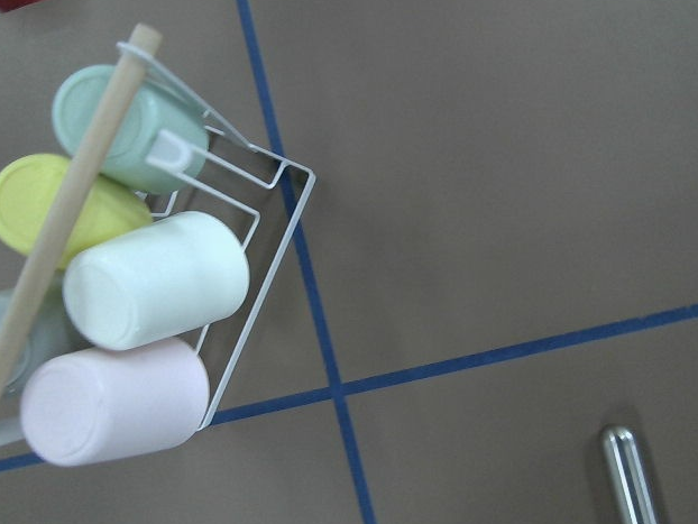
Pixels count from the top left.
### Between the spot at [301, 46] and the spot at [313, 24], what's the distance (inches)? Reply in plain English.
That's roughly 0.8 in.

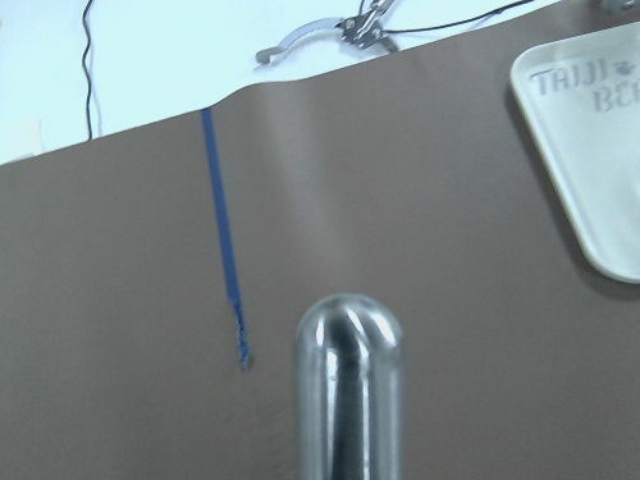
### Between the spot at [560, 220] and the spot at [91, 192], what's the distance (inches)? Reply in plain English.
That's roughly 16.6 in.

